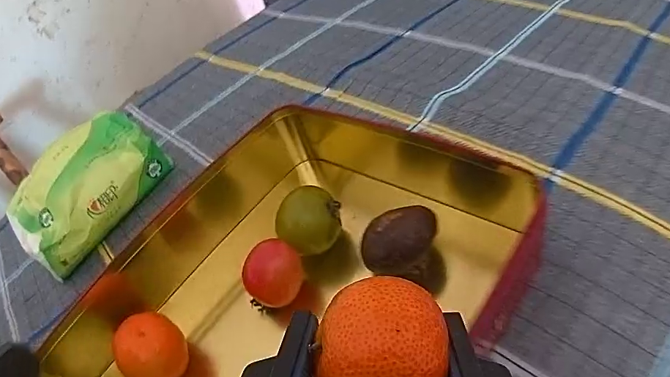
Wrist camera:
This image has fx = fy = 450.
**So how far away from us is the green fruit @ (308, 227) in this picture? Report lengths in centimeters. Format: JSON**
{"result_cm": 23.2}

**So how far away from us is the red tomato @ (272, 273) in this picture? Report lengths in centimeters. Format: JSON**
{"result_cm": 21.6}

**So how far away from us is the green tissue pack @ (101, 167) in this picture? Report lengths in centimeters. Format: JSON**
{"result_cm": 30.2}

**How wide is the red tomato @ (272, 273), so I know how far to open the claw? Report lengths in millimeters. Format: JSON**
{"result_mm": 31}

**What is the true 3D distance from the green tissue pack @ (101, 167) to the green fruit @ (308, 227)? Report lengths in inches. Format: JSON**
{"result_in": 7.6}

